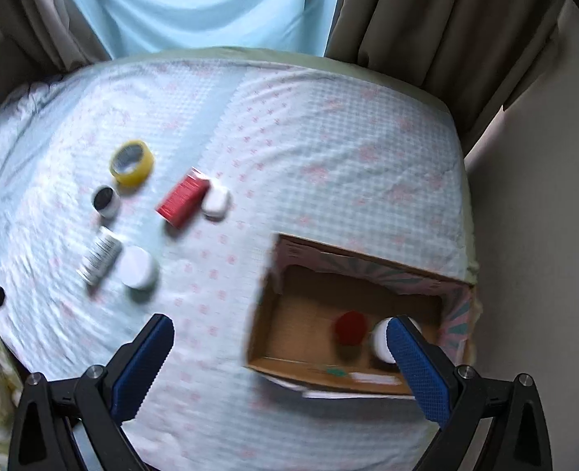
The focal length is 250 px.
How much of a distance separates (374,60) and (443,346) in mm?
755

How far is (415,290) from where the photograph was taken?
36.5cm

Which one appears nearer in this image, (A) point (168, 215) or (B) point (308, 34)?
(A) point (168, 215)

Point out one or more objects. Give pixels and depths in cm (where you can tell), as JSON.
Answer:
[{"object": "red-lidded jar", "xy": [351, 327], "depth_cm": 33.6}, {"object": "white-lidded jar", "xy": [382, 337]}, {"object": "cardboard box", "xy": [268, 322]}, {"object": "red box", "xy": [181, 202], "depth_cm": 40.1}, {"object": "wall", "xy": [545, 211]}]

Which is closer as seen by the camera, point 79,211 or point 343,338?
point 343,338

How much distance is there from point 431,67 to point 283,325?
81.5cm

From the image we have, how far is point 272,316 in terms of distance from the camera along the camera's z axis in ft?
1.227

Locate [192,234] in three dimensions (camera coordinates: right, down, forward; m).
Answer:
(-0.171, -0.003, 0.423)

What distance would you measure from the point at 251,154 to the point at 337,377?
0.415 m

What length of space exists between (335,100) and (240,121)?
231 millimetres

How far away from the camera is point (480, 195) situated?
2.059ft

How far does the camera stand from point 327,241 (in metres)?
0.424

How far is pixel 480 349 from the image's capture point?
45.3 cm

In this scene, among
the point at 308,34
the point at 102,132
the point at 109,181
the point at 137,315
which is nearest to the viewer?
the point at 137,315

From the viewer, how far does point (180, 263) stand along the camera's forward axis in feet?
1.331

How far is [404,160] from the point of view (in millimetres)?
484

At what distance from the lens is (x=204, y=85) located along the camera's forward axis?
546mm

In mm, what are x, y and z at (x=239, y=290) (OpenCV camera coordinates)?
(-81, 88, 395)
